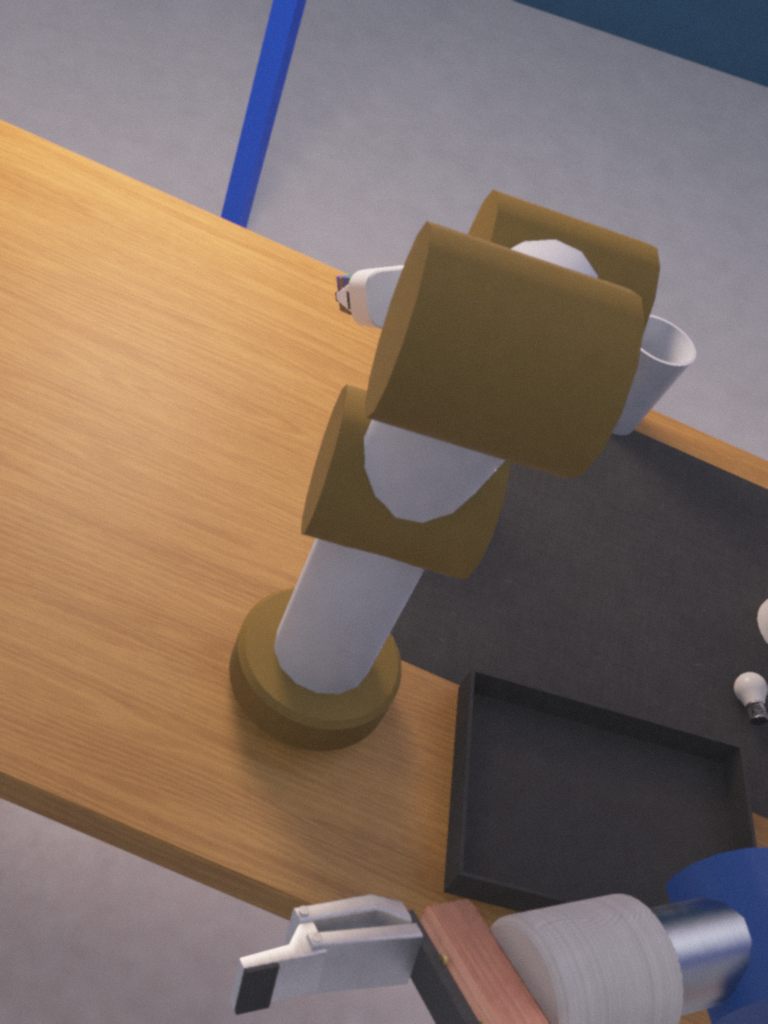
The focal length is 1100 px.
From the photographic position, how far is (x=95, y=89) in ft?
8.240

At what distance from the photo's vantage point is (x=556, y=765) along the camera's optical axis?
755 millimetres

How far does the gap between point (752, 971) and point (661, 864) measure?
23.9cm

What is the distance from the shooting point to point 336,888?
650 millimetres

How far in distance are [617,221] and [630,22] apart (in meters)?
1.268

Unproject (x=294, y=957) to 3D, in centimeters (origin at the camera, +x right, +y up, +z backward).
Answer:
(-3.6, -17.8, -43.9)

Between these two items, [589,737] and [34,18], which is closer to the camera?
[589,737]

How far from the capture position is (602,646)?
84.7cm

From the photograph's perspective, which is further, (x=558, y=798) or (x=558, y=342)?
(x=558, y=798)

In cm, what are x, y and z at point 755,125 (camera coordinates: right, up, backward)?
(123.0, 127.9, -363.1)

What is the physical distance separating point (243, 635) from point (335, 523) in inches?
6.72

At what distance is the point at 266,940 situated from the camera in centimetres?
135.1

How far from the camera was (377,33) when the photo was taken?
10.448 feet

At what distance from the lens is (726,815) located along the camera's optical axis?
2.533 feet

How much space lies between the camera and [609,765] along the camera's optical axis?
769 mm

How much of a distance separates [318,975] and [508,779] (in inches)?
12.02

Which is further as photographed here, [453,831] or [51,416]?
[51,416]
